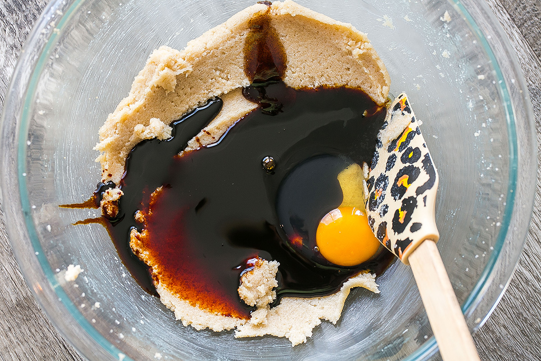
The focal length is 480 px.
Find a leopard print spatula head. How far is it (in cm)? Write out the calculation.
Pixel: (401, 184)
Edge pixels: (400, 94), (406, 263)
Span in the image = √((406 - 400)² + (263 - 94)²) = 169 px
Actual span ≈ 9.4 cm
Depth = focal length · actual span / span in the image = 480 · 9.4 / 169 = 26.7 cm
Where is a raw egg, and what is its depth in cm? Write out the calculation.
Pixel: (346, 237)
Edge pixels: (323, 217), (370, 257)
Span in the image = √((370 - 323)² + (257 - 217)²) = 62 px
Actual span ≈ 3.9 cm
Depth = focal length · actual span / span in the image = 480 · 3.9 / 62 = 30.2 cm
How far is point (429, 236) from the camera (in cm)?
24.2
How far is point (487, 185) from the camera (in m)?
0.29
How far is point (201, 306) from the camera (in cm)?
30.6
